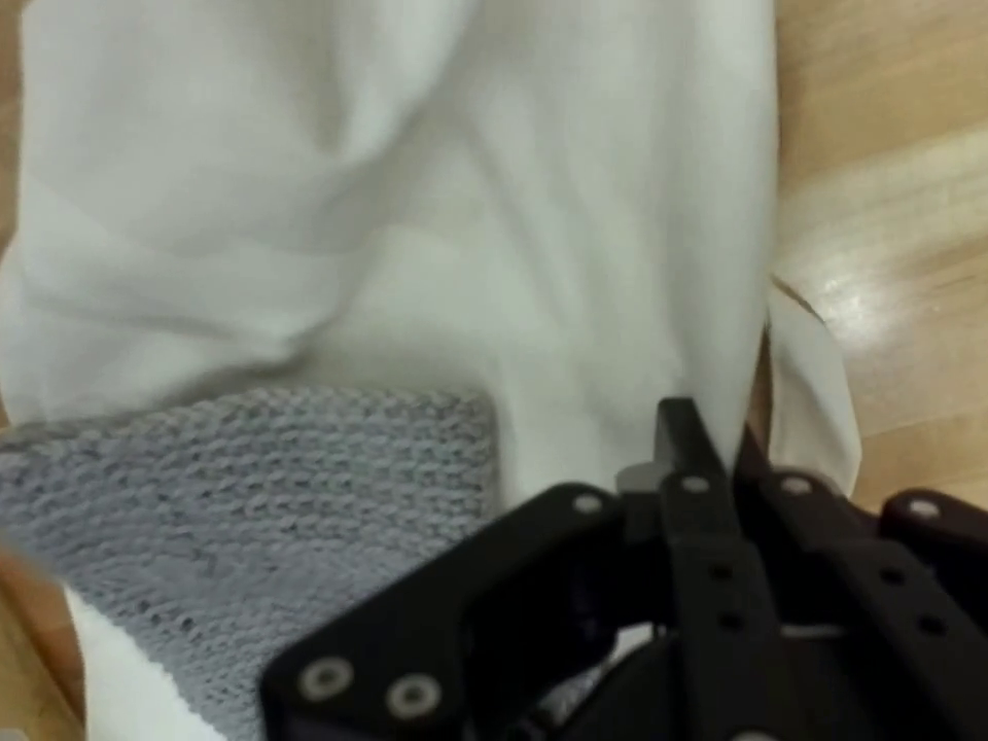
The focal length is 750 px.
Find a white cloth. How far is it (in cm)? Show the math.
Position in the image: (415, 193)
Opposite edges: (7, 252), (768, 252)
Apparent size = 768 - 7 = 761 px
Real size ≈ 17.8 cm
Depth = focal length × real size / apparent size = 750 × 17.8 / 761 = 17.5 cm
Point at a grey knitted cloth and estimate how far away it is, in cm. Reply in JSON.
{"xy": [226, 513], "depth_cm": 20.0}
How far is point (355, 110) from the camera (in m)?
0.178
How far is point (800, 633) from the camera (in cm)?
9.5
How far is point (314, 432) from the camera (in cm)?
19.7
